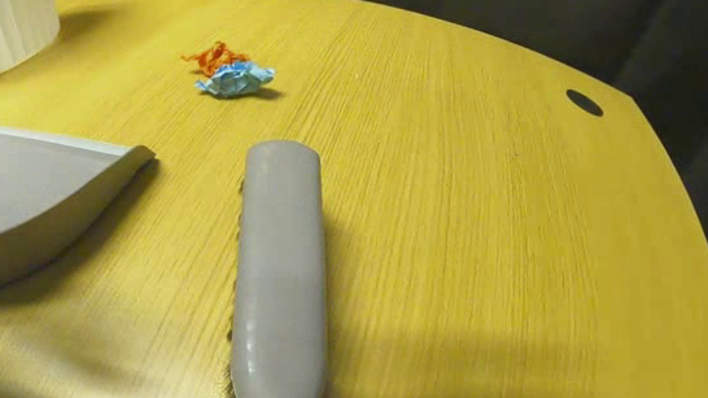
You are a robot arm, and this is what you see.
Pixel (x=481, y=357) is at a depth of 7.6 inches.
In this image, the depth of the grey broom at pixel (x=282, y=267) is roughly 5.4 inches.
The camera sees pixel (x=204, y=55) at a depth of 13.3 inches.
